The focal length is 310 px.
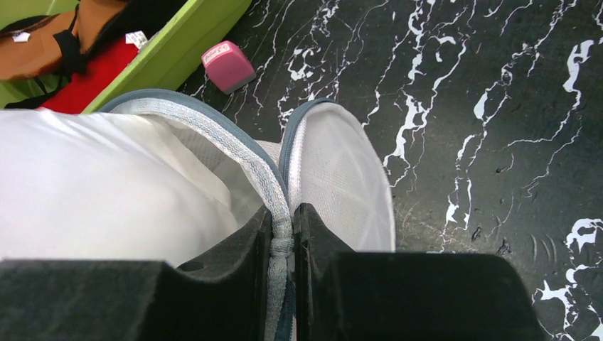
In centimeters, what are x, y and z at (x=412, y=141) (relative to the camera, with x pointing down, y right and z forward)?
(-3.0, 10.2, 28.2)

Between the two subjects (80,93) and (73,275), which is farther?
(80,93)

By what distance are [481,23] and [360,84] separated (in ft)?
0.42

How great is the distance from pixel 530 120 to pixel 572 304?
0.15 meters

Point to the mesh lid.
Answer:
(342, 178)

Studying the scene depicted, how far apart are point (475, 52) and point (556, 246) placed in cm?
18.2

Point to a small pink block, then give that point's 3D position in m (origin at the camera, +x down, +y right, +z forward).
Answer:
(228, 65), at (-0.111, -0.075, 0.315)

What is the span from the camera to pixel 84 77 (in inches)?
14.77

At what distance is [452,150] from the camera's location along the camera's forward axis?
0.889ft

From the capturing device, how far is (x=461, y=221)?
254 mm

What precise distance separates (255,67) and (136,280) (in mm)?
348

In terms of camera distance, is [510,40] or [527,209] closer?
[527,209]

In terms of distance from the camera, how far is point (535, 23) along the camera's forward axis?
0.921 feet

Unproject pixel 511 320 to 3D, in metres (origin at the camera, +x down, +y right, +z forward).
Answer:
(0.015, 0.021, 0.030)

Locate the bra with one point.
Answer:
[92,185]

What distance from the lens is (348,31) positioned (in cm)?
33.2

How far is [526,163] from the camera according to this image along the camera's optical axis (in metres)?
0.25

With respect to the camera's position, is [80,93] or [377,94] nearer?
[377,94]

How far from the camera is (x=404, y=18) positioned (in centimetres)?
31.8

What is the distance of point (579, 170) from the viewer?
24.1 cm
